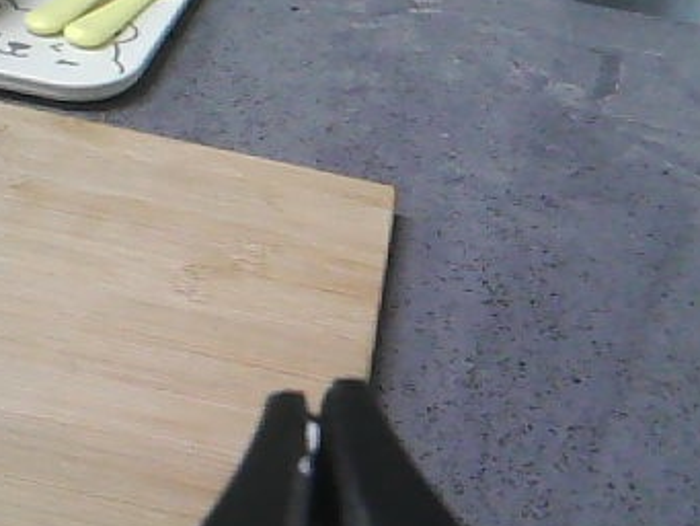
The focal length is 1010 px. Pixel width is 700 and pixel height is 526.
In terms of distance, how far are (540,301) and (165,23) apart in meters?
0.264

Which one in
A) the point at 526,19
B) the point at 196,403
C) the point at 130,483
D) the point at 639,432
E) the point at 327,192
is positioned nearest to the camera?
the point at 130,483

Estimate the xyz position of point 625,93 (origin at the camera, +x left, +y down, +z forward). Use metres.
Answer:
(-0.166, -0.103, 0.614)

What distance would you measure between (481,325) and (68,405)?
16.7cm

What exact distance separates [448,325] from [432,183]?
0.106 meters

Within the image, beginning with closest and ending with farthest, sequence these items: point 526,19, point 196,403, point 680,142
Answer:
point 196,403 → point 680,142 → point 526,19

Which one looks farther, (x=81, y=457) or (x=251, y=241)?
(x=251, y=241)

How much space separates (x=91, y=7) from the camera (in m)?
0.570

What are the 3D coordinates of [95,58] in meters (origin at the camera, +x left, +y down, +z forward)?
(0.135, -0.108, 0.524)

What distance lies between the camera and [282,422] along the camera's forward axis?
0.105m

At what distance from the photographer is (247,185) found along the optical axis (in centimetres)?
42.3

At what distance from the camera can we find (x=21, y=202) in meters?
0.387

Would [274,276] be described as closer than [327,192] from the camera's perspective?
Yes

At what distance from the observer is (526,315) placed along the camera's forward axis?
0.413 meters

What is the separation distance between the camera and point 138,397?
315 mm

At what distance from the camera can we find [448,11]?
0.679 meters

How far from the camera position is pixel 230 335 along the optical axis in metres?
0.345

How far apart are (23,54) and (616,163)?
31.5 centimetres

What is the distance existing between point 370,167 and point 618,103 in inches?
7.52

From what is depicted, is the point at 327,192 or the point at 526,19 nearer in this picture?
the point at 327,192

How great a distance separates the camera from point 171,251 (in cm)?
37.6

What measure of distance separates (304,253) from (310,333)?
0.158 feet

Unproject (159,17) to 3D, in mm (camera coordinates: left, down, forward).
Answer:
(111, -143, 577)
